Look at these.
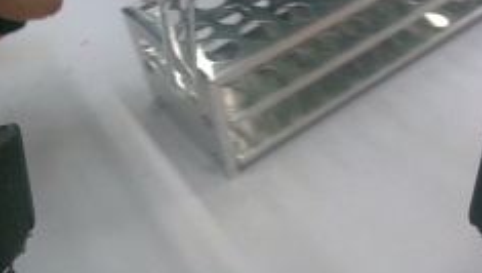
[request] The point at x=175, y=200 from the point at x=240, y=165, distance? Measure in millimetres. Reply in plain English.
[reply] The point at x=240, y=165 lies at a distance from the point at x=175, y=200 of about 43 mm.
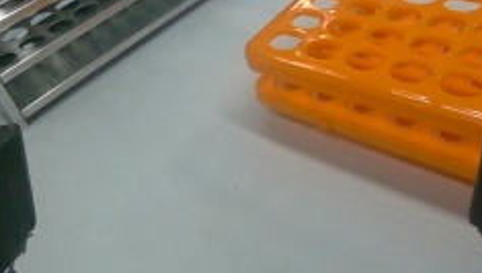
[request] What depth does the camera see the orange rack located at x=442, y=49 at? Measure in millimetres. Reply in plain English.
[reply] Measured from the camera, the orange rack located at x=442, y=49 is 220 mm away.
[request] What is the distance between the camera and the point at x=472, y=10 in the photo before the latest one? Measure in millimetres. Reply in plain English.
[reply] Measured from the camera, the point at x=472, y=10 in the photo before the latest one is 323 mm away.
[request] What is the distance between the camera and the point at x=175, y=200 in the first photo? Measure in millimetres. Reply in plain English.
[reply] The distance from the camera to the point at x=175, y=200 in the first photo is 254 mm.
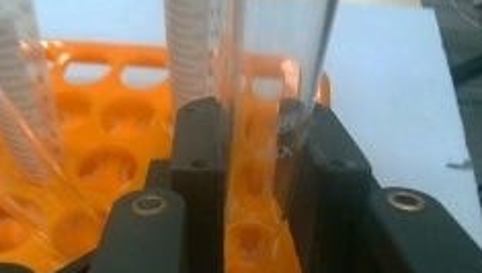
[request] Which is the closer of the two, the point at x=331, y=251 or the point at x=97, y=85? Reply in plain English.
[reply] In the comparison between the point at x=331, y=251 and the point at x=97, y=85, the closer to the camera is the point at x=331, y=251.
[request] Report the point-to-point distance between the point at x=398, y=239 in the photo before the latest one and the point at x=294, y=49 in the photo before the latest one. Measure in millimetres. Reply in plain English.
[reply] The vector from the point at x=398, y=239 in the photo before the latest one to the point at x=294, y=49 in the photo before the latest one has a length of 105 mm.
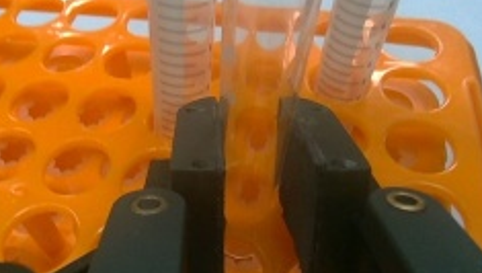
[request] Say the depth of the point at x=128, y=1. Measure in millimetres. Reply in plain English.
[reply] The distance between the lens and the point at x=128, y=1 is 170 mm.
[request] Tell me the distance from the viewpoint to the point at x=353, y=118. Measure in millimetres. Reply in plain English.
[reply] From the lens, the point at x=353, y=118 is about 130 mm away.
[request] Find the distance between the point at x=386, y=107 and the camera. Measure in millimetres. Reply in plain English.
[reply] Along the camera's viewing axis, the point at x=386, y=107 is 132 mm out.
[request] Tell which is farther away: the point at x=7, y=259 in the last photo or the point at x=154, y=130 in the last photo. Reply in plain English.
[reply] Of the point at x=7, y=259 in the last photo and the point at x=154, y=130 in the last photo, the one with the larger depth is the point at x=154, y=130 in the last photo.
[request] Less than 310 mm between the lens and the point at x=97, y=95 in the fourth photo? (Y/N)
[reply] Y
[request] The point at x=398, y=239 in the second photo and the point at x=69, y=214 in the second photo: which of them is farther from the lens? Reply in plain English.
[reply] Comparing the point at x=398, y=239 in the second photo with the point at x=69, y=214 in the second photo, the object at greater depth is the point at x=69, y=214 in the second photo.
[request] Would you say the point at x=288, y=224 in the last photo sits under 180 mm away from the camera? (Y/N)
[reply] Y
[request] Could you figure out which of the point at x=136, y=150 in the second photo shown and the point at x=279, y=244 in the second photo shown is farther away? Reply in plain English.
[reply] Between the point at x=279, y=244 in the second photo shown and the point at x=136, y=150 in the second photo shown, the one that lies farther from the camera is the point at x=136, y=150 in the second photo shown.
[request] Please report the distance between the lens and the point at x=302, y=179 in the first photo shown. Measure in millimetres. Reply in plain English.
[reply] The range from the camera to the point at x=302, y=179 in the first photo shown is 252 mm.
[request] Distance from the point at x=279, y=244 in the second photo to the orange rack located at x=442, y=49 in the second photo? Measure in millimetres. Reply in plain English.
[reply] The estimated distance from the point at x=279, y=244 in the second photo to the orange rack located at x=442, y=49 in the second photo is 122 mm.
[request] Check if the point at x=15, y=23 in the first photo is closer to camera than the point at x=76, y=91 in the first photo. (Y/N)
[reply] Y
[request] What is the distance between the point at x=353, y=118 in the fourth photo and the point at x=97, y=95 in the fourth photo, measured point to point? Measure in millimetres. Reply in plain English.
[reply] The distance separating the point at x=353, y=118 in the fourth photo and the point at x=97, y=95 in the fourth photo is roughly 77 mm.
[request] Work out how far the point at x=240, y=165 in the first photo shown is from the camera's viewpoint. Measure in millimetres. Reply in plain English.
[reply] Looking through the camera, the point at x=240, y=165 in the first photo shown is about 259 mm away.
